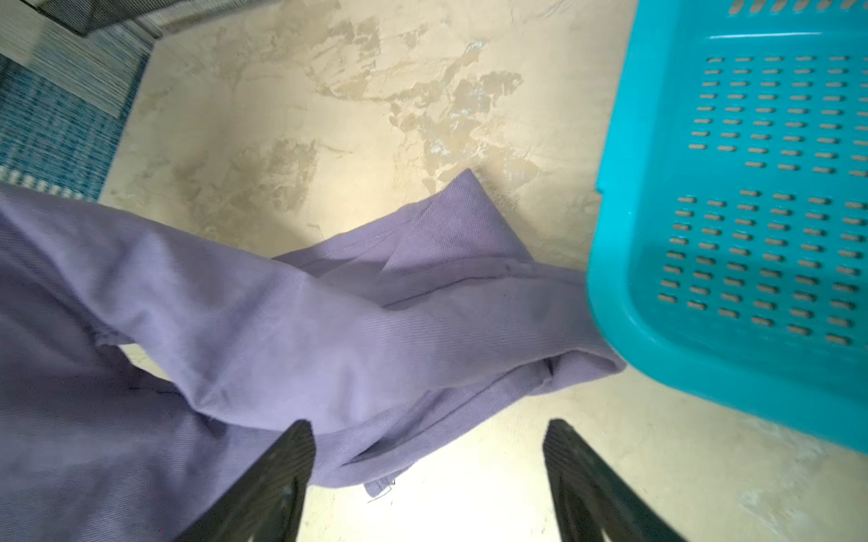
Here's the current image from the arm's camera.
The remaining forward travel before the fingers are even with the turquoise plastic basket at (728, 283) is 10 cm.
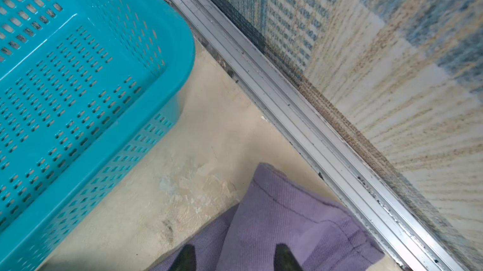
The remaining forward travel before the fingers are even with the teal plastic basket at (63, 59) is 20 cm.
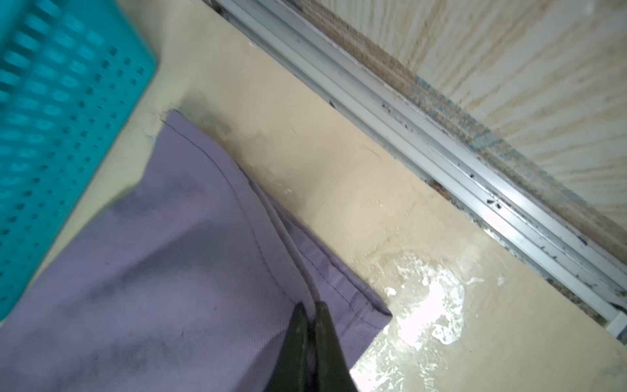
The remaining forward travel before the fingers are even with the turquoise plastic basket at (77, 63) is 10 cm.
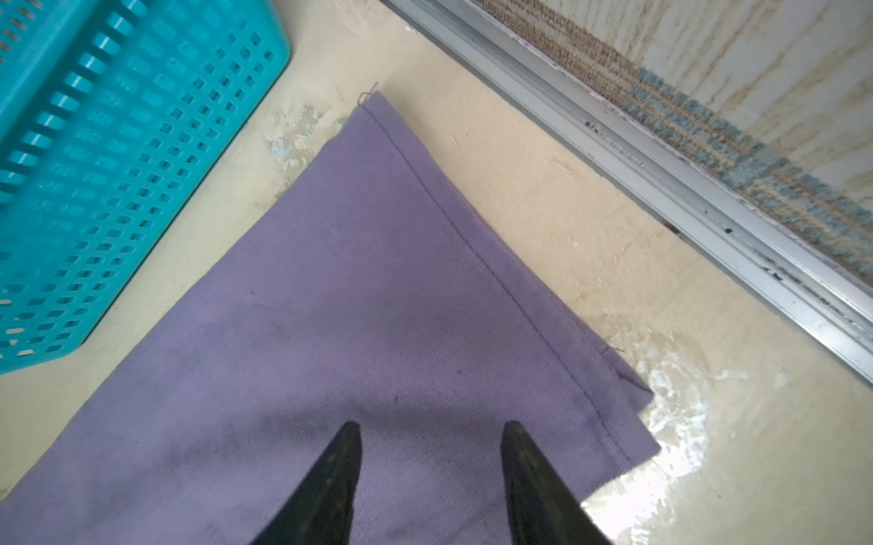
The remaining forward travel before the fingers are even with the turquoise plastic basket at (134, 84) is 12 cm.
